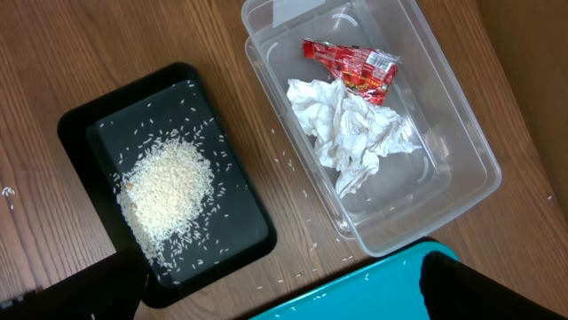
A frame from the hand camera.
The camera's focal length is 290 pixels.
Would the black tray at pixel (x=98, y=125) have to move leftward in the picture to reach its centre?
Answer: no
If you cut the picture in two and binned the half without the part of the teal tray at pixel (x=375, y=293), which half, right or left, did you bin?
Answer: left
